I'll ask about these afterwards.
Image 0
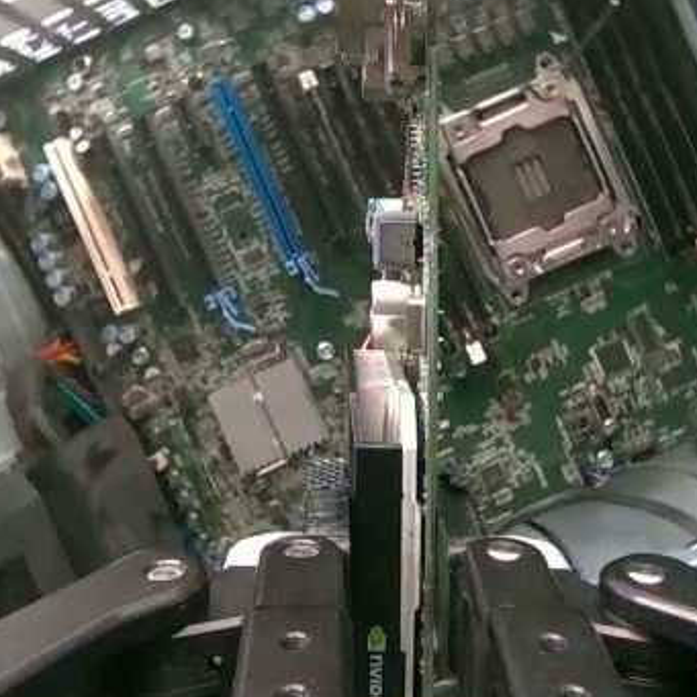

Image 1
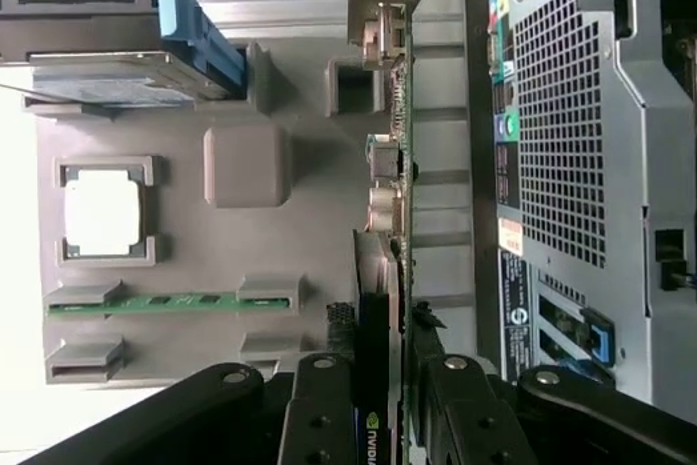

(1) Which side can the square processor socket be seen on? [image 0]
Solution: right
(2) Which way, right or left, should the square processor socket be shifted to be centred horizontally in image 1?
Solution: right
